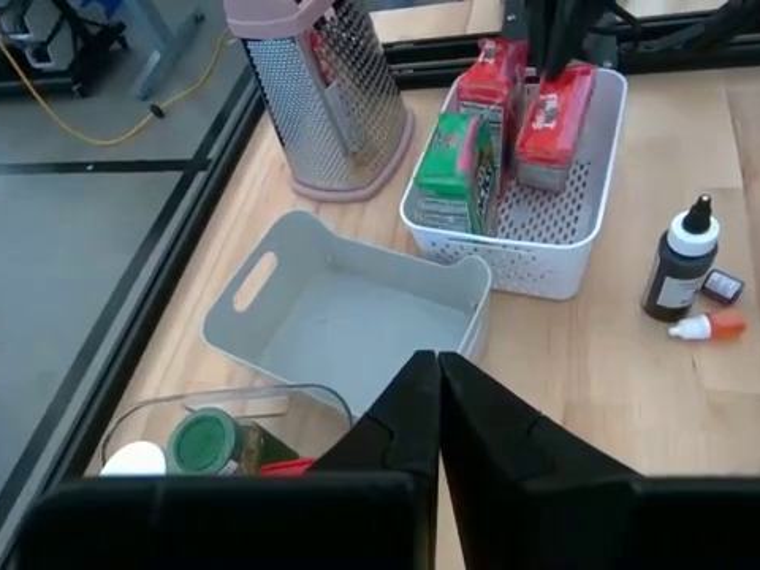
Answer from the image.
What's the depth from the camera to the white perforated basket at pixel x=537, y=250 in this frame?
36.4 cm
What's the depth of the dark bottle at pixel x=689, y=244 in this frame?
32.0 cm
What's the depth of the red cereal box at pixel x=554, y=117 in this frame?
38.2 cm
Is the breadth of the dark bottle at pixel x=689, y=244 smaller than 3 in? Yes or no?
yes
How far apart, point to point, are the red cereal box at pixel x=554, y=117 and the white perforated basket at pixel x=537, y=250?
10.4 cm
